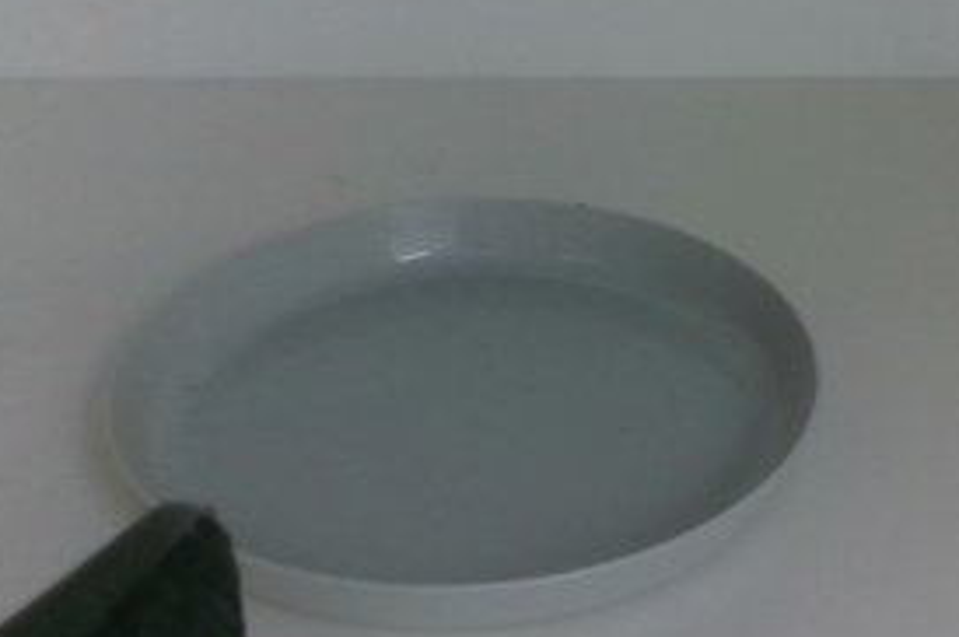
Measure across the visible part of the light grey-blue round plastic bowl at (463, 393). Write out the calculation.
Physical span ≈ 18.2 cm
Edge pixels: (110, 413), (806, 413)
Apparent span = 806 - 110 = 696 px
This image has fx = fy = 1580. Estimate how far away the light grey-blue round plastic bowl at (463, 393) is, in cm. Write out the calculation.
Depth = focal length · physical span / apparent span = 1580 · 18.2 / 696 = 41.3 cm
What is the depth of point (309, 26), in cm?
63.2
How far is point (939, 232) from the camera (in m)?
0.537
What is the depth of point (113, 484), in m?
0.403
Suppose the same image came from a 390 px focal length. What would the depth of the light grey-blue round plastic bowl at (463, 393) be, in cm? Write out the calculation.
Depth = focal length · physical span / apparent span = 390 · 18.2 / 696 = 10.2 cm
